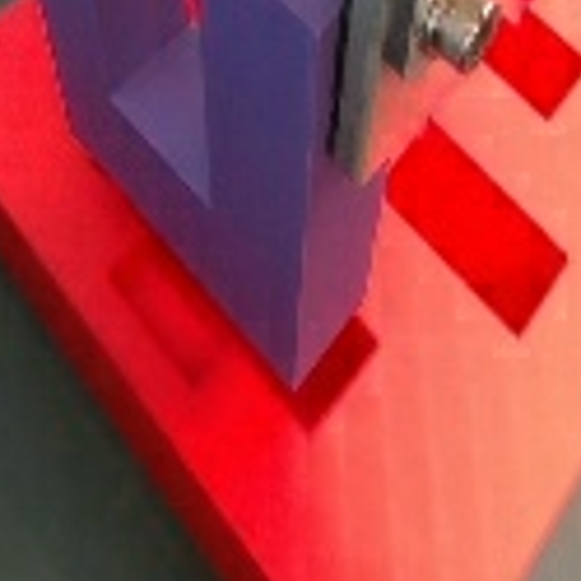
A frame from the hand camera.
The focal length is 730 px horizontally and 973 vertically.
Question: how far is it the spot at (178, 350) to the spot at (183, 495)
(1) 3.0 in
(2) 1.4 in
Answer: 2

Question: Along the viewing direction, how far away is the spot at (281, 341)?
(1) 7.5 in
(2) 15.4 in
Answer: 1

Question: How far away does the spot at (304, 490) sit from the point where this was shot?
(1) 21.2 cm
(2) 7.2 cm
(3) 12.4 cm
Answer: 1

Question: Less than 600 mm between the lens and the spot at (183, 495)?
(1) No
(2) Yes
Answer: 2

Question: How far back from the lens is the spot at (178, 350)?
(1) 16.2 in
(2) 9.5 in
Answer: 2

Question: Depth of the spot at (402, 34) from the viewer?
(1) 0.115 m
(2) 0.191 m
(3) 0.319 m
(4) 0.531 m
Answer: 1

